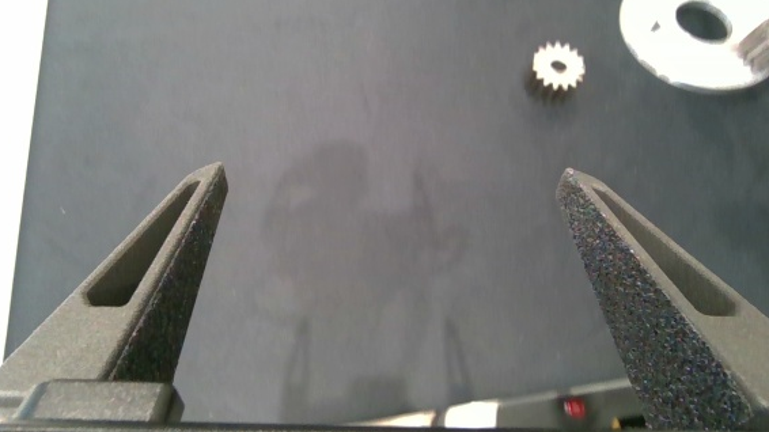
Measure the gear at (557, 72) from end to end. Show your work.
True size ~ 4.5 cm
Edges: (553, 98), (562, 46)
Size in pixels = sqrt((562 - 553)**2 + (98 - 46)**2) = 53 px
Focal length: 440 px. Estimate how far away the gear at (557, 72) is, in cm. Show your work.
Depth = focal length * true size / size in pixels = 440 * 4.5 / 53 = 37.4 cm
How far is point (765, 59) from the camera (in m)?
0.365
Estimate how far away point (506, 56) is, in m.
0.396
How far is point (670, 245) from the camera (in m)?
0.093
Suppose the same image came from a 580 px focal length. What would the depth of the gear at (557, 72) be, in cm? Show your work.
Depth = focal length * true size / size in pixels = 580 * 4.5 / 53 = 49.2 cm
